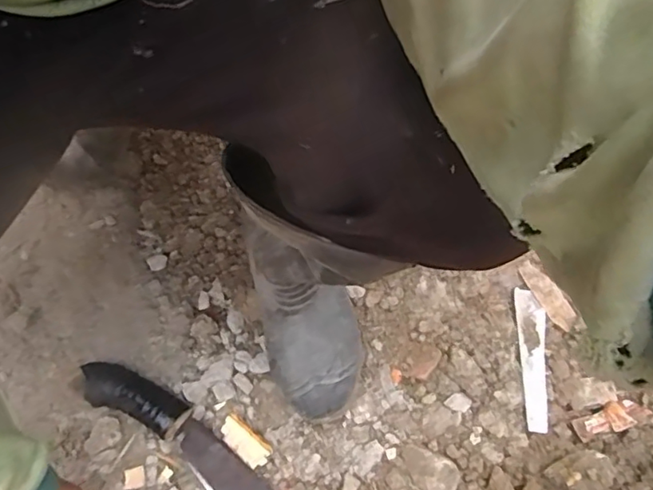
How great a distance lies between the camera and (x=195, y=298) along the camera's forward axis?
27.32 inches

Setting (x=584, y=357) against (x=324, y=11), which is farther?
(x=584, y=357)

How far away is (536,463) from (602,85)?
583mm

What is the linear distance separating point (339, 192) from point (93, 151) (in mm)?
516

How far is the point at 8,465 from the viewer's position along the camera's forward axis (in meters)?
0.45

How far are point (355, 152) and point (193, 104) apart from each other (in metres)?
0.17

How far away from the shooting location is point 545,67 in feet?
0.40

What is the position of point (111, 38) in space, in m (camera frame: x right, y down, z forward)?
(-0.143, -0.137, 0.380)

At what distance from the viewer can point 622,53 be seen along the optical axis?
0.332 ft

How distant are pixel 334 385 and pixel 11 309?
0.38 m

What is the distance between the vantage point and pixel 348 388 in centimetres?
61.1

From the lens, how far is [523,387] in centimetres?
63.4

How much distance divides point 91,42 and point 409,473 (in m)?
0.51

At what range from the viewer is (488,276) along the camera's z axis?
0.68 metres

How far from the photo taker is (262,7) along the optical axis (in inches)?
11.50

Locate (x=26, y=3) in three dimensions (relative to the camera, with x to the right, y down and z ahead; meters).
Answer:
(-0.195, -0.157, 0.371)

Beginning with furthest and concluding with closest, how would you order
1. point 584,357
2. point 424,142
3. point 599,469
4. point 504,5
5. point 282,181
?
point 584,357, point 599,469, point 282,181, point 424,142, point 504,5

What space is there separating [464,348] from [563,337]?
11.8 centimetres

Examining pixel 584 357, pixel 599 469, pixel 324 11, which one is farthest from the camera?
pixel 584 357

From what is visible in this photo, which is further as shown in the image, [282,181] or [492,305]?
[492,305]

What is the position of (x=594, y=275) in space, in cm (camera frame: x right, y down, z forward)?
(4.5, 0.5, 9.6)

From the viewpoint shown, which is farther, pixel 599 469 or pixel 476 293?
pixel 476 293

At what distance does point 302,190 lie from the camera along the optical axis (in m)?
0.29
